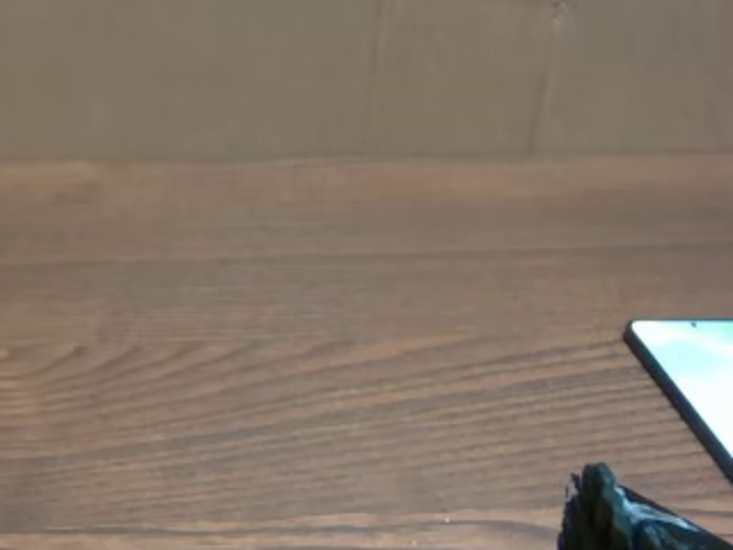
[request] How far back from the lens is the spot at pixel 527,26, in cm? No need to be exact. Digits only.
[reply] 62
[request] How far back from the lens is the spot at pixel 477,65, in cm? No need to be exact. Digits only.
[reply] 63
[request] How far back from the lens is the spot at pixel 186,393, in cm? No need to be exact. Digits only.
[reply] 36
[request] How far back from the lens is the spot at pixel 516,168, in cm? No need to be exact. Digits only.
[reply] 65
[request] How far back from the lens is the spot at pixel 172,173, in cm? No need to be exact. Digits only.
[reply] 58
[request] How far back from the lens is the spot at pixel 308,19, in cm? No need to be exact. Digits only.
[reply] 58
